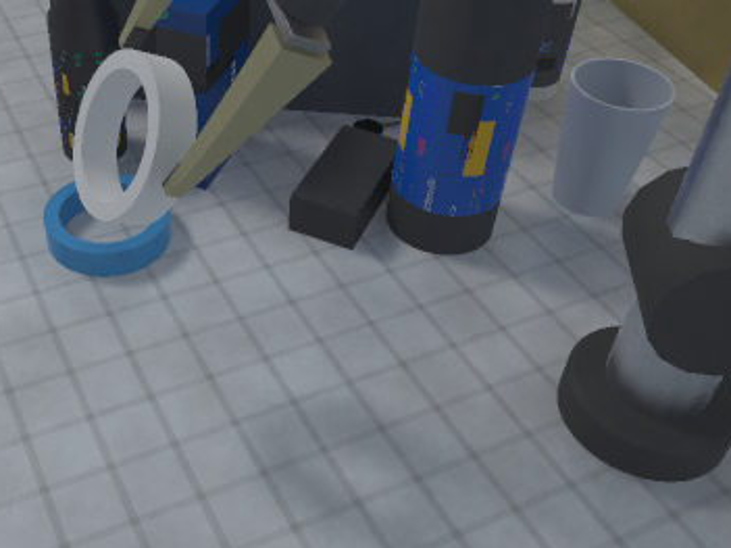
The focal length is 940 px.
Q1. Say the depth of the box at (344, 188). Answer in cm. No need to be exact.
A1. Roughly 75 cm.

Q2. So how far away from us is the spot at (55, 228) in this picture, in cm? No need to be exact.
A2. Roughly 69 cm.

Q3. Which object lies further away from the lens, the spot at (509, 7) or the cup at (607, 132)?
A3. The cup at (607, 132).

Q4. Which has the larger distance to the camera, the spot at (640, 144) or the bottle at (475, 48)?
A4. The spot at (640, 144).

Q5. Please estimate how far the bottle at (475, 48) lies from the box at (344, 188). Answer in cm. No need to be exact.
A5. Roughly 17 cm.

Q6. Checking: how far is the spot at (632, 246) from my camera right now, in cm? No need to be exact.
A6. Roughly 58 cm.

